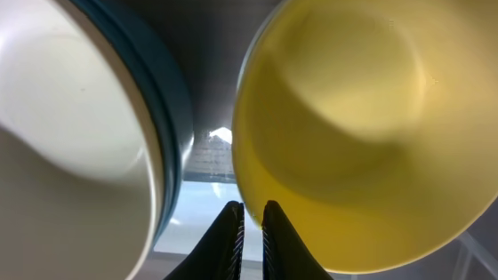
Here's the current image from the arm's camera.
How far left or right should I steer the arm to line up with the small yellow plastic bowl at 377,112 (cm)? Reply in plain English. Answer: Compared with the fingertips, the small yellow plastic bowl at 377,112 sits off to the side by 6.7cm to the right.
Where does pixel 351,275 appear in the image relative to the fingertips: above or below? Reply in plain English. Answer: In the image, pixel 351,275 is below the fingertips.
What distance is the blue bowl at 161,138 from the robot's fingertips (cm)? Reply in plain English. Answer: Distance from the claw tips to the blue bowl at 161,138 is estimated at 4.6cm.
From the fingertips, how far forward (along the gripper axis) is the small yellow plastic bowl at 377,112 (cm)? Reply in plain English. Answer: The axial distance from the jaws to the small yellow plastic bowl at 377,112 is 6.8cm.
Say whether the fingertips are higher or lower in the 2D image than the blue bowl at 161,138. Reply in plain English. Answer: The fingertips are lower in the 2D image.
